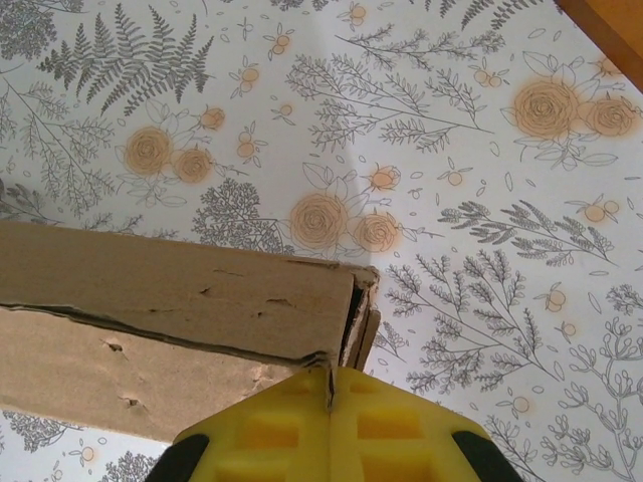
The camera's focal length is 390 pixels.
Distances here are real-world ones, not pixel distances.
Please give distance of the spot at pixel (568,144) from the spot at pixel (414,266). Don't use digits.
Five inches
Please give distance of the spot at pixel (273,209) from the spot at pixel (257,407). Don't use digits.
Nine inches
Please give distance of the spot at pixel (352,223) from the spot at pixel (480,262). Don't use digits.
Three inches
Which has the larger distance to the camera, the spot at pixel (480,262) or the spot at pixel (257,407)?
The spot at pixel (480,262)
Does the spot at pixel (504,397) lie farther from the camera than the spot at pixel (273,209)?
No
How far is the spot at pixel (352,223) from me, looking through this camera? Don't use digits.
Eleven inches
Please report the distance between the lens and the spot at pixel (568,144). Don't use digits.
Ten inches
